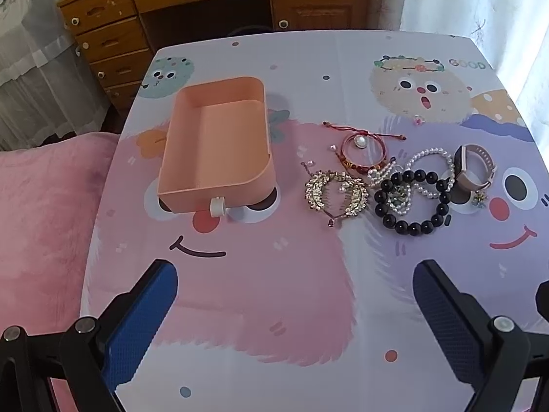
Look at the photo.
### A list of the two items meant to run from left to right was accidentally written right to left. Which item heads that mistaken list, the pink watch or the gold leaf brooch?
The pink watch.

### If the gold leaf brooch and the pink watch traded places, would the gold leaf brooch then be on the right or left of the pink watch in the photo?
Right.

